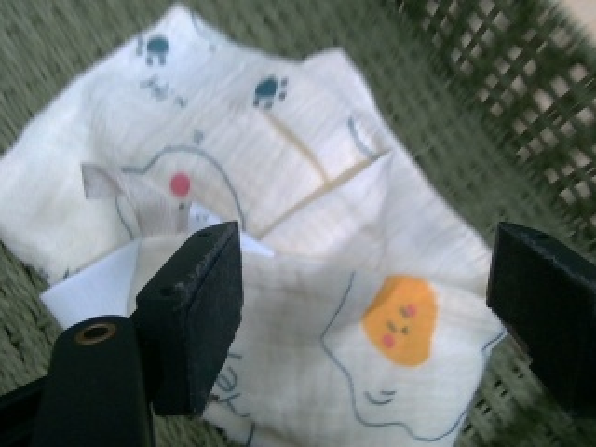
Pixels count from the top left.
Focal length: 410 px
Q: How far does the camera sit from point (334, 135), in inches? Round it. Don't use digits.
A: seven inches
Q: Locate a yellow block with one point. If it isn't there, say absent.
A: absent
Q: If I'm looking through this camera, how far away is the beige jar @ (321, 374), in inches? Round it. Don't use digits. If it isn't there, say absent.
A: absent
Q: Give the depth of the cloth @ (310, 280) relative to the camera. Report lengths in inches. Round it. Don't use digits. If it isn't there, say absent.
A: seven inches
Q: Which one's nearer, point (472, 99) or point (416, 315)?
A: point (416, 315)
